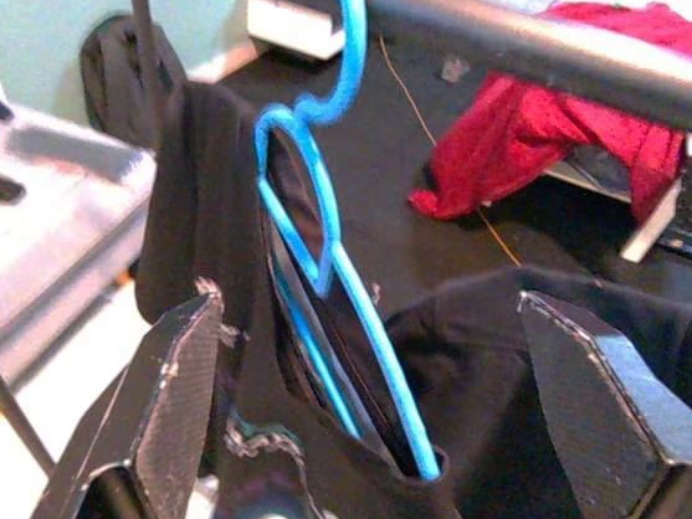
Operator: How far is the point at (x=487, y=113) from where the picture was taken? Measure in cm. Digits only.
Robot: 127.7
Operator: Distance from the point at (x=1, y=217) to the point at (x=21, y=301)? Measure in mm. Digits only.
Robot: 155
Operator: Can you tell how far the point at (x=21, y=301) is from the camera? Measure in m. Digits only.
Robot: 0.766
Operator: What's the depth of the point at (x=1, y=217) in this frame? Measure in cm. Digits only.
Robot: 81.0
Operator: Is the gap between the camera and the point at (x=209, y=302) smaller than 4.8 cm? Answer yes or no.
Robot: No
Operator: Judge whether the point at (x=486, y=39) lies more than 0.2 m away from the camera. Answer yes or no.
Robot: No
